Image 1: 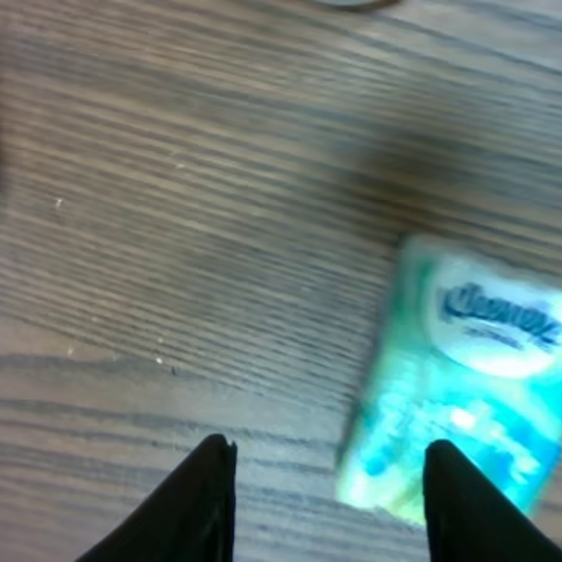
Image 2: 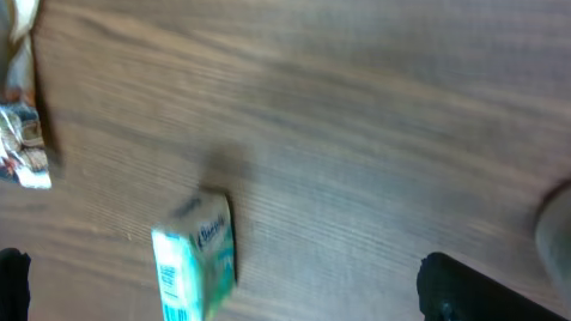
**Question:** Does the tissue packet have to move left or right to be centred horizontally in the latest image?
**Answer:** right

